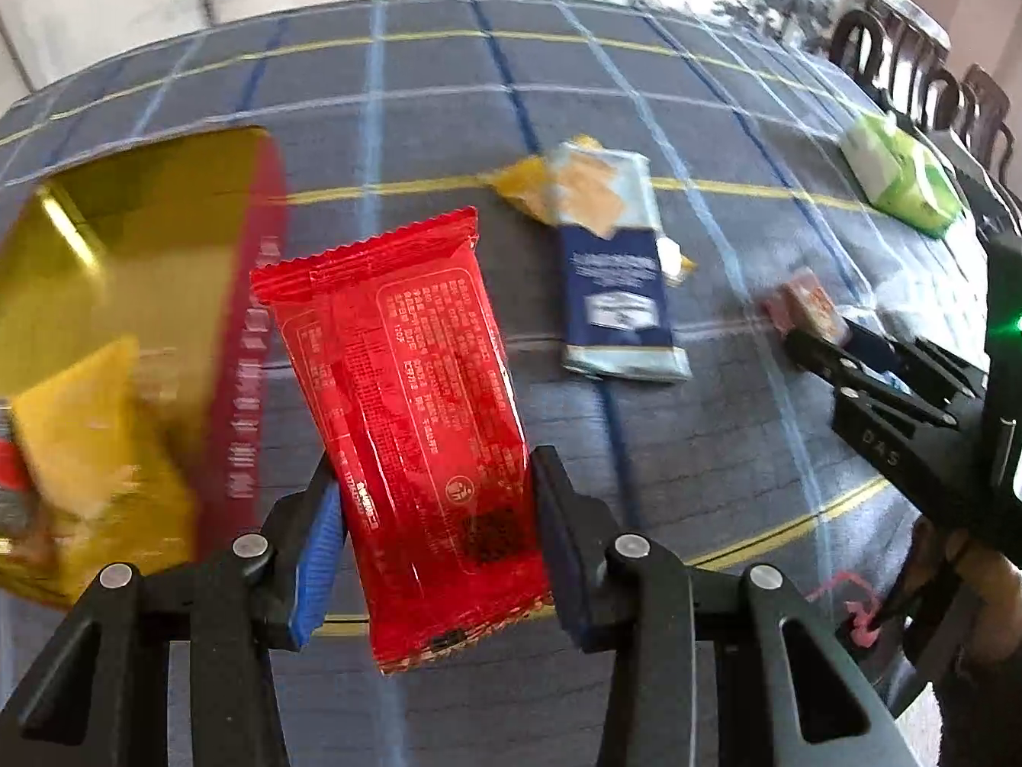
how wide would u say the red snack packet at (416,420) is
(in cm) Leave out the unit.
4.4
Distance from the red snack packet at (416,420) to the yellow packet at (79,427)? (in cm) Leave out the unit.
14.0
